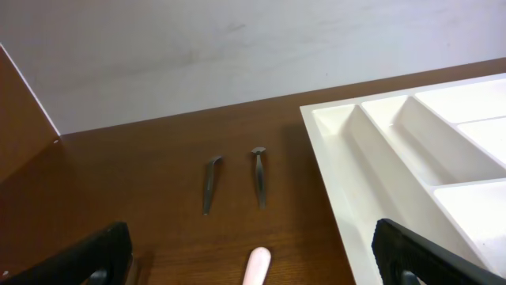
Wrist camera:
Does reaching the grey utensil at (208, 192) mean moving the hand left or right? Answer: left
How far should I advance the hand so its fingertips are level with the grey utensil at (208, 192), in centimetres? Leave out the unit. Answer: 22.9
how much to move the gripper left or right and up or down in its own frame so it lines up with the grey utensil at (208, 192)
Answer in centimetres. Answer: left: 6.5, then down: 15.4
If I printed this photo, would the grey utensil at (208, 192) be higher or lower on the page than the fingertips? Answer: higher
